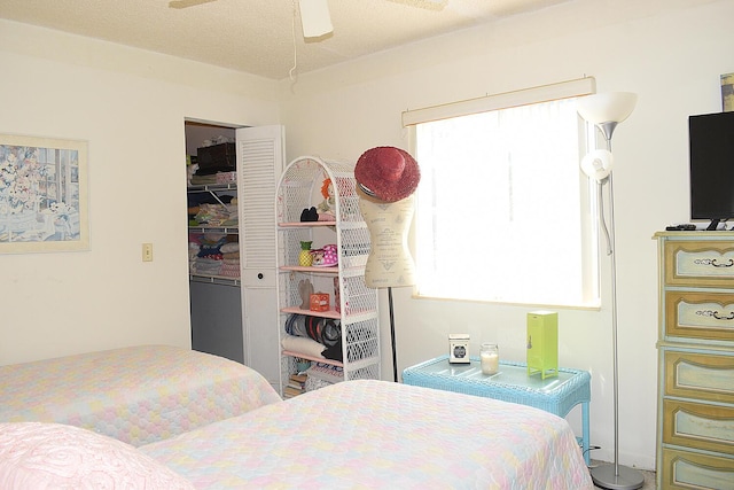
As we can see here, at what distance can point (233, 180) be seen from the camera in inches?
175

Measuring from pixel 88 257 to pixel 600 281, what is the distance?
2.84 m

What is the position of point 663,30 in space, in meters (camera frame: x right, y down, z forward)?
(1.39, -1.00, 2.70)

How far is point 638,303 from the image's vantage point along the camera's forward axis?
282 cm

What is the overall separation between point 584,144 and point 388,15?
1240 millimetres

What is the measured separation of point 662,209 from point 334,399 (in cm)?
183

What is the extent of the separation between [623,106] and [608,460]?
5.76ft

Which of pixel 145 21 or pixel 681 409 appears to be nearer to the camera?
pixel 681 409

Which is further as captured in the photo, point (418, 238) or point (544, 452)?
point (418, 238)

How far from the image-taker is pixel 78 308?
10.8 feet

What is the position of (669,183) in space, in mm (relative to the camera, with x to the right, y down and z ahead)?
(1419, -291, 2707)

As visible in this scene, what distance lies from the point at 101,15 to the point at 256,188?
1.49 meters

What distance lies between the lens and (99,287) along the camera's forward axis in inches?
134

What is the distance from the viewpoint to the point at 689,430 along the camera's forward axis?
232cm

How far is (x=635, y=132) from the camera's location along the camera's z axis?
279 cm

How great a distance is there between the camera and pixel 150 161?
3650 millimetres

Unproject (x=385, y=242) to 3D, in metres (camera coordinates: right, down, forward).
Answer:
(0.10, -0.01, 3.06)

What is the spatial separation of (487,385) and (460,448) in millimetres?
1256

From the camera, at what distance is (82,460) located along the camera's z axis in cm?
102

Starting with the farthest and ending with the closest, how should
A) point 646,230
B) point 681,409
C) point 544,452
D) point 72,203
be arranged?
point 72,203
point 646,230
point 681,409
point 544,452

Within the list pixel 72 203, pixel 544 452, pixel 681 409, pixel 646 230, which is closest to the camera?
pixel 544 452

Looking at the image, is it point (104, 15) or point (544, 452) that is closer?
point (544, 452)

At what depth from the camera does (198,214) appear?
4.78m
